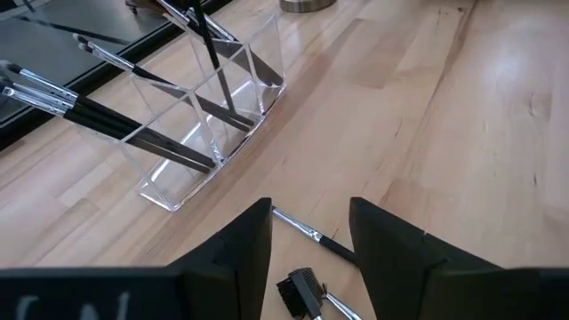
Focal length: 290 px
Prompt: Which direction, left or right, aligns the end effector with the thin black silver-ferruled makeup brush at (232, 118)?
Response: left

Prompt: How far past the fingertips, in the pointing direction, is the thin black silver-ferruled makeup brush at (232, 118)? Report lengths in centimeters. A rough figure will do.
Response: 17

